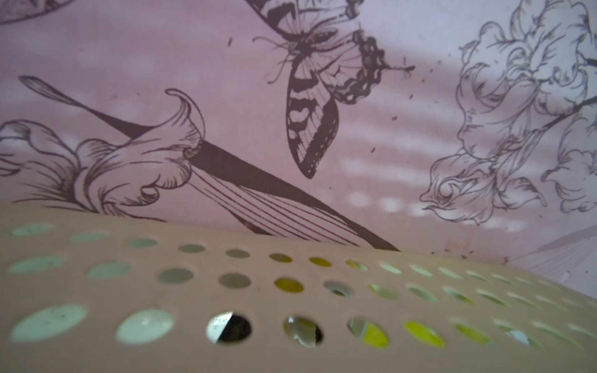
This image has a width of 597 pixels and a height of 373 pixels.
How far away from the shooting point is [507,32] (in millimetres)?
99

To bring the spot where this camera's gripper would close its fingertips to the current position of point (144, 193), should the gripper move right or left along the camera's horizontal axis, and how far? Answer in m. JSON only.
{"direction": "left", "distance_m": 0.057}

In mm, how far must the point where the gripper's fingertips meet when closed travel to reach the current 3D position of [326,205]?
44

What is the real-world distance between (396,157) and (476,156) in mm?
46

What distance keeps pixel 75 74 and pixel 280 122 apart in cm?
7.3

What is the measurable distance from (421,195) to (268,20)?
102 millimetres

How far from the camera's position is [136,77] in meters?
0.076

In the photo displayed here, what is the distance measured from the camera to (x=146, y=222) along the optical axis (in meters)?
0.081

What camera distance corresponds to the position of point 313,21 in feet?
0.274

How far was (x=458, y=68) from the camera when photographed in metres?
0.098

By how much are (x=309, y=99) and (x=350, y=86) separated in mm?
19

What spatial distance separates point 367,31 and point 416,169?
0.206ft

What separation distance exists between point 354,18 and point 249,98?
0.053 m

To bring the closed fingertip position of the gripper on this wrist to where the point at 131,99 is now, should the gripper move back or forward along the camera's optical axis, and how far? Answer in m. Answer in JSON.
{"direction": "back", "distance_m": 0.018}

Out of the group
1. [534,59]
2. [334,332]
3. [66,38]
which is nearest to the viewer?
[334,332]

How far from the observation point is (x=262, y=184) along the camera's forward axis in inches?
3.57

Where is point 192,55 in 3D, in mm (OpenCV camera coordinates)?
(-36, -45, 78)

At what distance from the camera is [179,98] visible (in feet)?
0.262

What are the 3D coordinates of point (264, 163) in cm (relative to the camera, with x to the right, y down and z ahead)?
(-1.0, -0.8, 8.9)

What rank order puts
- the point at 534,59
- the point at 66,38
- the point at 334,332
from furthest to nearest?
1. the point at 534,59
2. the point at 66,38
3. the point at 334,332

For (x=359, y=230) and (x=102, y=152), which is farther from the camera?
(x=359, y=230)

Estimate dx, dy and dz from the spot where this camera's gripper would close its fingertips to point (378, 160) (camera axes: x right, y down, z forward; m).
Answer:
(0.042, -0.060, 0.003)

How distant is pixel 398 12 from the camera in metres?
0.089

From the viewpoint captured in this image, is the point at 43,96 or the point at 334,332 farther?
the point at 43,96

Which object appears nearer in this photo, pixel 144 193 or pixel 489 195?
pixel 144 193

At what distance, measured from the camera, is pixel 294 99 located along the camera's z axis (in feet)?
0.286

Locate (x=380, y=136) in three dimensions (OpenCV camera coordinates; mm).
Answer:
(42, -20, 96)
